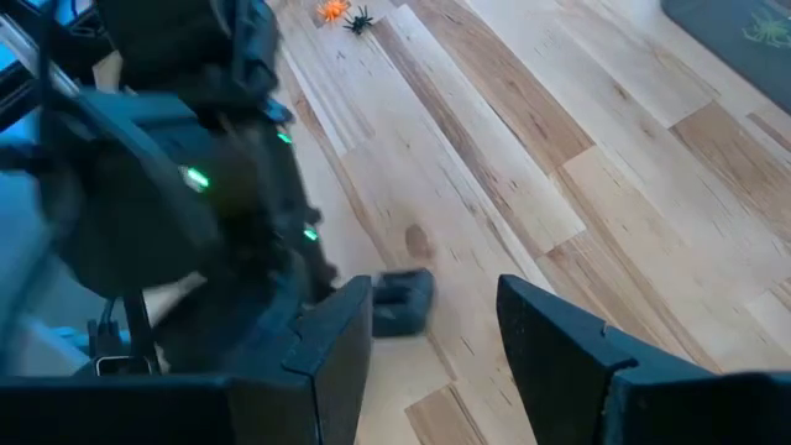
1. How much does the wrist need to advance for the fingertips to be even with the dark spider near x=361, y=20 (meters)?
Around 0.354 m forward.
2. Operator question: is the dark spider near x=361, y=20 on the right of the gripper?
No.
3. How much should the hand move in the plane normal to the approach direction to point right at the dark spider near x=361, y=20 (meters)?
Move the gripper 0.053 m left and 0.105 m up.
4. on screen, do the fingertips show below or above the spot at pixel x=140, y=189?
In the camera image, the fingertips are below the spot at pixel x=140, y=189.
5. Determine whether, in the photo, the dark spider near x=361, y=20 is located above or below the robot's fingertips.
In the photo, the dark spider near x=361, y=20 is above the robot's fingertips.
